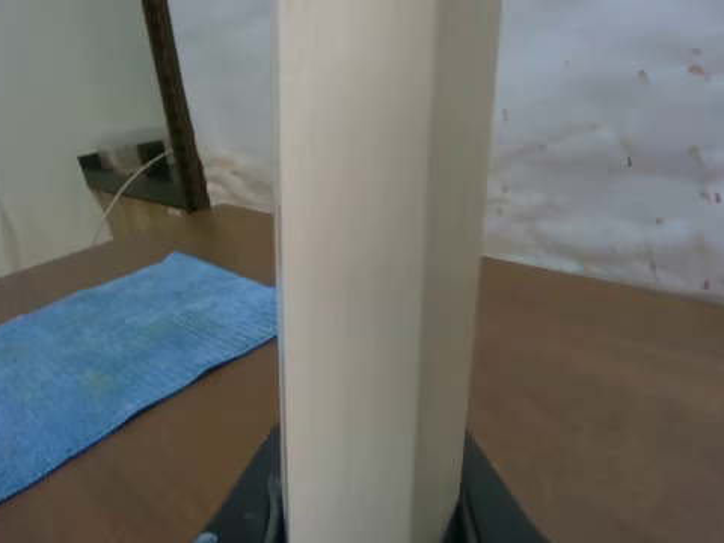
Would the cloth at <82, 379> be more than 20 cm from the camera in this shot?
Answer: yes
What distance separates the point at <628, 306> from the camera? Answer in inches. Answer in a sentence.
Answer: Relative to the camera, the point at <628, 306> sits at a depth of 16.4 in.
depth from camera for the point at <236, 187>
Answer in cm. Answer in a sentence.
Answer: The distance between the lens and the point at <236, 187> is 88.7 cm.
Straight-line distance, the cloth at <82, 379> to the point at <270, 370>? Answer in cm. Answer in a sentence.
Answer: Measured point to point, the cloth at <82, 379> and the point at <270, 370> are 16.8 cm apart.
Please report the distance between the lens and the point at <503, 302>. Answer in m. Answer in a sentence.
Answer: In this image, the depth of the point at <503, 302> is roughly 0.454 m.
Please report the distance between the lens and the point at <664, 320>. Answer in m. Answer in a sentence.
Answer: Measured from the camera, the point at <664, 320> is 0.391 m away.
